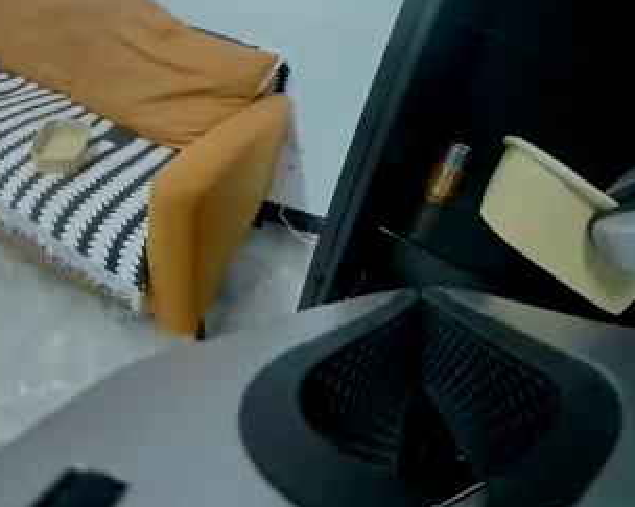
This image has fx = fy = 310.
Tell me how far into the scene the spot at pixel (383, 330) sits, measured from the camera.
Around 9.5 cm.
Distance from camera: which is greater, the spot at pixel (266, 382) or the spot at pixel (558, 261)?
The spot at pixel (558, 261) is the more distant one.
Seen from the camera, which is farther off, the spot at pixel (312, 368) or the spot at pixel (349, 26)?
The spot at pixel (349, 26) is farther.
